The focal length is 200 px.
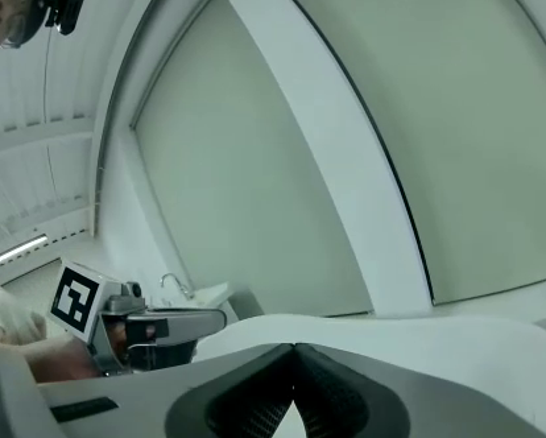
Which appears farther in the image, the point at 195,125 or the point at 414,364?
the point at 195,125

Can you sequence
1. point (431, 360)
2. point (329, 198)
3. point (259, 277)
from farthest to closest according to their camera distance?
point (259, 277), point (329, 198), point (431, 360)

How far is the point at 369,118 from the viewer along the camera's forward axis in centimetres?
67.4

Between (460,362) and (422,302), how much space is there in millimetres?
268

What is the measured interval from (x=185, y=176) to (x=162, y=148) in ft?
1.285

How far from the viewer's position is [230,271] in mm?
1377

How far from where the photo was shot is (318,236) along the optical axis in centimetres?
91.5

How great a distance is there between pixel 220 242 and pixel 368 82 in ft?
3.982

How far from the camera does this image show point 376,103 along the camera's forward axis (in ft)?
2.115

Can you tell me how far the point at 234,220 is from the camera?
1.223 m

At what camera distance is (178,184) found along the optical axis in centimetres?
149.7

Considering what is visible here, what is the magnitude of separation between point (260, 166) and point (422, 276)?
0.864 m

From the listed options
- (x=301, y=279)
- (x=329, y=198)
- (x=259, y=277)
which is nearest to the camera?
(x=329, y=198)

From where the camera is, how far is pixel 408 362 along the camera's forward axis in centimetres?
53.0

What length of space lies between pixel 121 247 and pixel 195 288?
167.5 centimetres

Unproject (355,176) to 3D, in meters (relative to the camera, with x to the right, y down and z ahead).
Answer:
(0.257, -0.141, 0.598)

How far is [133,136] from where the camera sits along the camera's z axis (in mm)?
1798

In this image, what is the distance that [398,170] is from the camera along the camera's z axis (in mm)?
656

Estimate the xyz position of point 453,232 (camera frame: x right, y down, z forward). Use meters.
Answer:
(0.665, 0.031, 0.572)

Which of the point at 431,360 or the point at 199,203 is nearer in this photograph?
the point at 431,360

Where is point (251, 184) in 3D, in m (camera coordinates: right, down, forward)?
(-0.118, -0.189, 1.079)

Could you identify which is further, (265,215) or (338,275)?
(265,215)

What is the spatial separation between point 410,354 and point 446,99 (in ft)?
3.020
